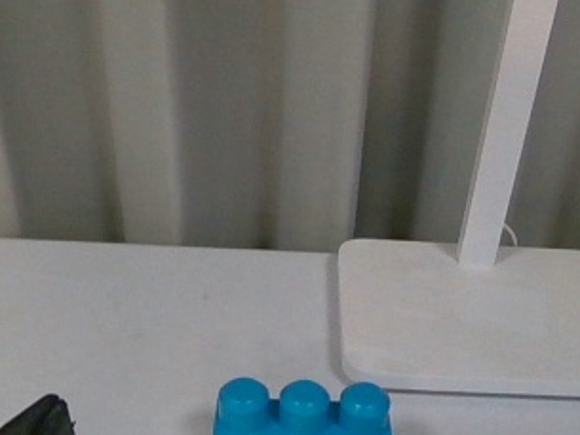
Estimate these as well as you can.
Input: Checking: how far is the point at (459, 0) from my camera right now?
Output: It's about 0.612 m away.
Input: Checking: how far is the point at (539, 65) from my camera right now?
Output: It's about 0.508 m away.
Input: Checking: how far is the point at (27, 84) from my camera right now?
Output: It's about 0.650 m away.
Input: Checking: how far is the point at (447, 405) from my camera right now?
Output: It's about 0.487 m away.
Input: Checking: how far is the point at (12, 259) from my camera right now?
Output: It's about 0.613 m away.
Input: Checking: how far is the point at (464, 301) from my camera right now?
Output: It's about 0.563 m away.
